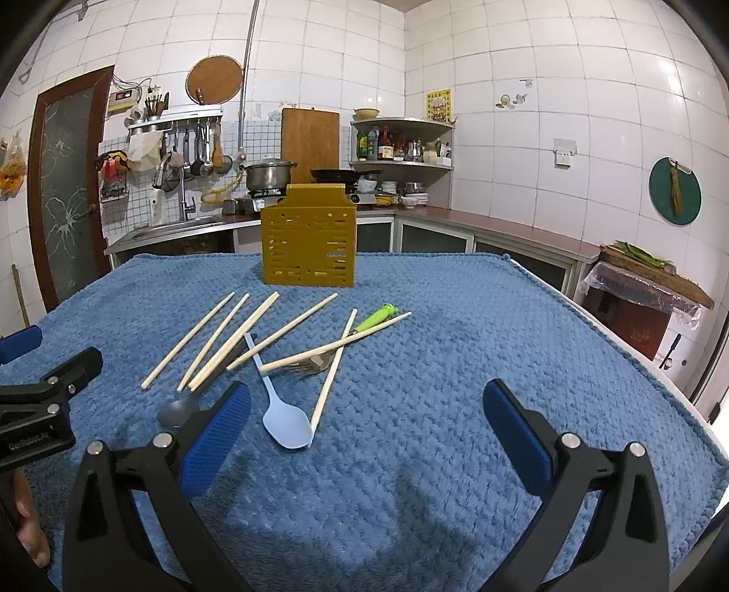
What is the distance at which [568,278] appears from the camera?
33.33 inches

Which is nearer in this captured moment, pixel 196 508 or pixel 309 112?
pixel 196 508

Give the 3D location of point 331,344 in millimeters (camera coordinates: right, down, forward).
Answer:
(-34, 46, 280)

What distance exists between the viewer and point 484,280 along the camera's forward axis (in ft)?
1.691

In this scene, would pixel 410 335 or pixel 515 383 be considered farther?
pixel 410 335

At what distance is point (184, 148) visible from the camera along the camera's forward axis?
1.197 m

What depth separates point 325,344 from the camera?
0.300m

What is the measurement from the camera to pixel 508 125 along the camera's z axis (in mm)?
1340

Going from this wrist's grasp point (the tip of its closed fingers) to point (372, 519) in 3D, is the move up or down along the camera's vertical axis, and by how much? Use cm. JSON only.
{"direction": "down", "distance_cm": 9.3}

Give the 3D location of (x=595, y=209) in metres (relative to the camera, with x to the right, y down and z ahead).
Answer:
(1.233, -0.482, 1.067)

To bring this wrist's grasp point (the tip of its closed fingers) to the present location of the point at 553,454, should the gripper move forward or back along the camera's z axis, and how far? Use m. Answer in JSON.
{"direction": "back", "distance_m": 0.074}

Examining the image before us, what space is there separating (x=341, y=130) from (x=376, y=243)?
95.6cm

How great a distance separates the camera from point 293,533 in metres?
0.115

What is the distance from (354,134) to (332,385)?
6.765 ft

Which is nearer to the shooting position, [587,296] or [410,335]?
[410,335]

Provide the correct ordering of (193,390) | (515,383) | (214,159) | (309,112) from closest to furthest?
(193,390) → (515,383) → (214,159) → (309,112)

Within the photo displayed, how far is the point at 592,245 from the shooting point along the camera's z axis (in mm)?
1084

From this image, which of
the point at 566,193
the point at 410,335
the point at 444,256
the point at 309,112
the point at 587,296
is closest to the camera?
the point at 410,335

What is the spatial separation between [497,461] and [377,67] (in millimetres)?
2517

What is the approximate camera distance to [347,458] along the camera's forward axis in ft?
0.561

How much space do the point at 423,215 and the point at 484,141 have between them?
0.778 m

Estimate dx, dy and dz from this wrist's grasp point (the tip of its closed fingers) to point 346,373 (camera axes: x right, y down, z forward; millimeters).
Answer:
(-18, 33, 129)

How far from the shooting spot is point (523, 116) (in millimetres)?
1234

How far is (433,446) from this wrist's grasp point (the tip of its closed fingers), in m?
0.100

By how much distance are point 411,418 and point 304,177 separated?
1824 millimetres

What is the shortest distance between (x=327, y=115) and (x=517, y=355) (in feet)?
6.443

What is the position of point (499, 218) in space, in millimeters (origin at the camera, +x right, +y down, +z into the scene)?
(859, -514, 1597)
